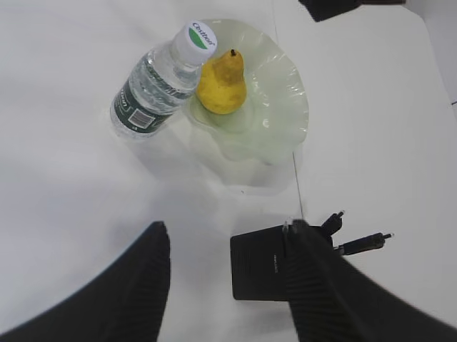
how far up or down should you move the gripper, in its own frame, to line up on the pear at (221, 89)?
Down: 3.3 centimeters
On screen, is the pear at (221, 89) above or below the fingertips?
Above
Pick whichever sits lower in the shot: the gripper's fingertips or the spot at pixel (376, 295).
The spot at pixel (376, 295)
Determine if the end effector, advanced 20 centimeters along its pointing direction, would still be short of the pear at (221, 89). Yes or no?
Yes
